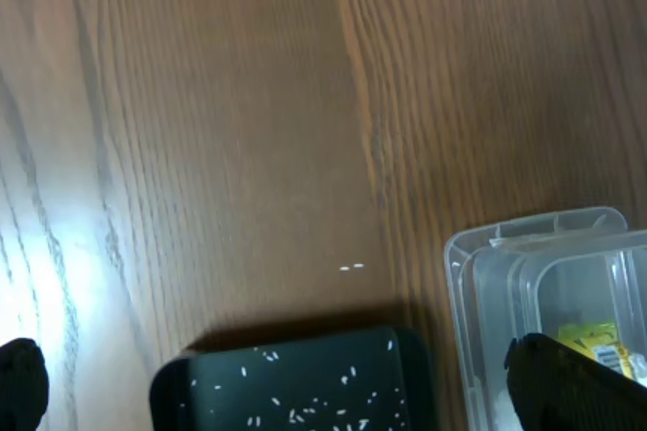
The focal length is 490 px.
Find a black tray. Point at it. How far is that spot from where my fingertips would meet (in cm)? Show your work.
Where the fingertips would meet: pixel (268, 363), depth ≈ 9.5 cm
Black tray: pixel (297, 370), depth ≈ 36.2 cm
Forward = object depth - fingertip depth = 36.2 - 9.5 = 26.7 cm
Right of the fingertips ≈ 1.9 cm
Down from the fingertips ≈ 10.0 cm
Distance = √(forward² + right² + down²) = √(26.7² + 1.9² + 10.0²) = 28.6 cm
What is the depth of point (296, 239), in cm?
36.4
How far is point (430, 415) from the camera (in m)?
0.37
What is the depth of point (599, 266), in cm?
36.6
